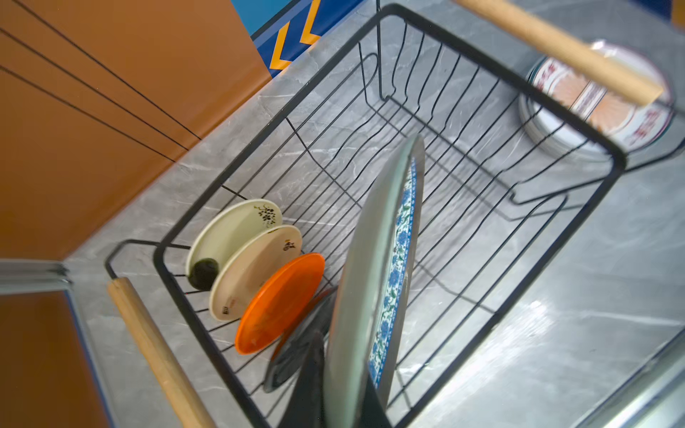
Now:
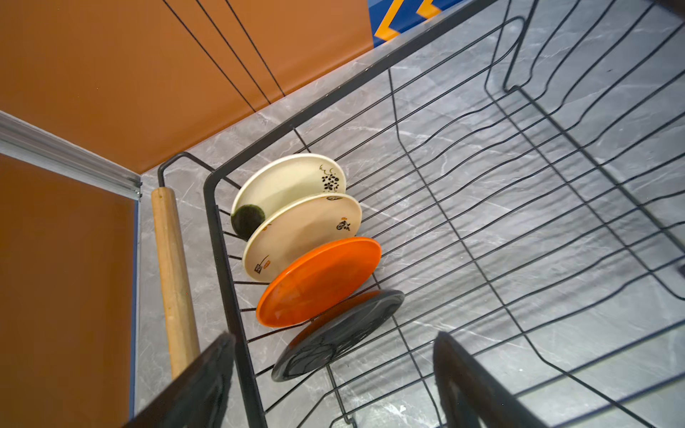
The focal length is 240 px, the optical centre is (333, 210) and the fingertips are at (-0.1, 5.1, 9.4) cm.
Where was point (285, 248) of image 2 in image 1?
[245, 283]
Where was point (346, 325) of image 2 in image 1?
[314, 323]
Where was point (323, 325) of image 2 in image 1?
[293, 330]
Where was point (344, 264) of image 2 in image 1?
[298, 278]
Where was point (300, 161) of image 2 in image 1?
[236, 209]
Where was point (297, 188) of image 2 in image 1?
[240, 229]
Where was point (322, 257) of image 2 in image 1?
[279, 280]
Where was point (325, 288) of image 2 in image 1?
[288, 302]
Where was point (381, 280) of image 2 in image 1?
[331, 277]
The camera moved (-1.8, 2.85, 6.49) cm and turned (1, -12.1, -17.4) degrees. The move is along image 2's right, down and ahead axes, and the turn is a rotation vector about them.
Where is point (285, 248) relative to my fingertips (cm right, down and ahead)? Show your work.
In image 1: (245, 283)
Lens distortion: small, but non-square pixels can throw off triangulation
Depth ≈ 30.1 cm
Right of the camera ≈ -6.0 cm
Down from the camera ≈ 4.5 cm
Offset = (right, down, depth) - fingertips = (-6.0, 4.5, 30.1) - (-0.1, 5.1, 9.4) = (-5.9, -0.6, 20.7) cm
Would closing now pinch that exact spot? no
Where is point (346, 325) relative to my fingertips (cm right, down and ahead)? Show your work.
In image 1: (314, 323)
Lens distortion: small, but non-square pixels can throw off triangulation
Depth ≈ 20.8 cm
Right of the camera ≈ 1.1 cm
Down from the camera ≈ 9.3 cm
Offset = (right, down, depth) - fingertips = (1.1, 9.3, 20.8) - (-0.1, 5.1, 9.4) = (1.2, 4.2, 11.4) cm
Would closing now pinch that exact spot? no
